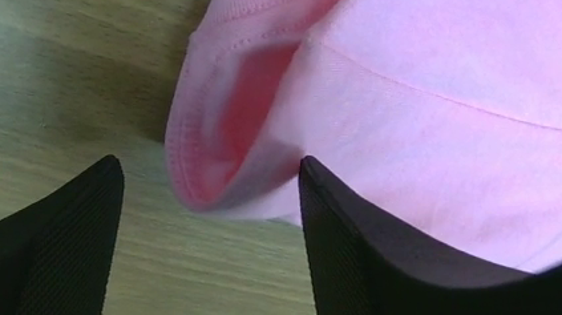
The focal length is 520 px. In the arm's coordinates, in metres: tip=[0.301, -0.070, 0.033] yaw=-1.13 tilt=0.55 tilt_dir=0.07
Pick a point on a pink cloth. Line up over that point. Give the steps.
Pink cloth: at (445, 44)
Spot straight below the gripper: (201, 154)
Offset right in the picture ~ 0.074 m
Offset up in the picture ~ 0.032 m
Picture right, in the arm's axes = (cos(yaw), sin(yaw)) = (cos(-1.13), sin(-1.13)) = (0.427, -0.904)
Picture up, in the arm's axes = (-sin(yaw), cos(yaw)) = (0.904, 0.427)
Move = offset right * picture right + offset up * picture up = 0.074 * (0.427, -0.904) + 0.032 * (0.904, 0.427) = (0.061, -0.053) m
New position = tip + move = (0.301, -0.070) + (0.061, -0.053) = (0.362, -0.123) m
Distance to move = sqrt(0.061**2 + (-0.053)**2) = 0.081 m
Already lined up (within 0.02 m)? 0.081 >= 0.02, so no
